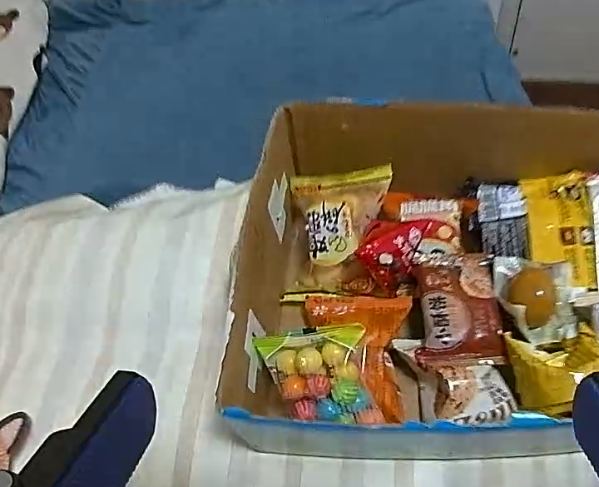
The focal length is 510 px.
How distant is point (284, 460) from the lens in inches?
13.47

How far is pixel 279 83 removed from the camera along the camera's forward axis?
1.164 m

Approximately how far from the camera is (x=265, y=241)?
0.377m

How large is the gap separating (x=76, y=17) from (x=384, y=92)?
1020 mm

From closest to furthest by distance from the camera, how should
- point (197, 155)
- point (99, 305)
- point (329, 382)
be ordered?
point (329, 382) < point (99, 305) < point (197, 155)

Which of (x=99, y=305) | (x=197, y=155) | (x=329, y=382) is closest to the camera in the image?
(x=329, y=382)

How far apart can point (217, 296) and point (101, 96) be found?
976 millimetres

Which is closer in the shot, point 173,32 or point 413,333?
point 413,333

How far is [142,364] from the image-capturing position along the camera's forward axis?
0.392 meters

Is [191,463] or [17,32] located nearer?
[191,463]

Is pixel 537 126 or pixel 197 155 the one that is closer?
pixel 537 126

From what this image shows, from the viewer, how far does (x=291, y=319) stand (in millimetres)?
407

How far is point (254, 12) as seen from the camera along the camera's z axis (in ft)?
4.490

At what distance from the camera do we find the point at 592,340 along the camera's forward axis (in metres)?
0.305

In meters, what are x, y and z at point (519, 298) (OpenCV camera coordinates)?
(0.155, 0.040, 0.337)

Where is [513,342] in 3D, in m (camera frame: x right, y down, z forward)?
(0.148, 0.071, 0.330)

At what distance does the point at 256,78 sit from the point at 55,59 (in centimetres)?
62.5

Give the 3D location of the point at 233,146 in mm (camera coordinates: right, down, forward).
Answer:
(-140, -202, 1051)

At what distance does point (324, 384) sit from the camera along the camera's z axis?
1.046 ft

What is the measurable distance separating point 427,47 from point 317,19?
33.2 cm

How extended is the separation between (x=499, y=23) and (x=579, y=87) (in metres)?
0.503

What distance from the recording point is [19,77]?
1122 millimetres

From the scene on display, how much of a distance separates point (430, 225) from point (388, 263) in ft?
0.182
